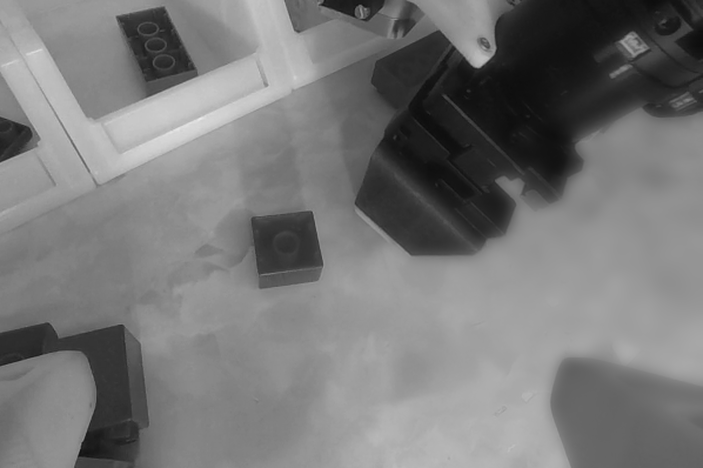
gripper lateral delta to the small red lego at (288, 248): Left: 0.017 m
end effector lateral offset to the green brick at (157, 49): Left: 0.105 m
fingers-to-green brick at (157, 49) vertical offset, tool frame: Up: 0.036 m
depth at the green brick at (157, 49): 0.290 m
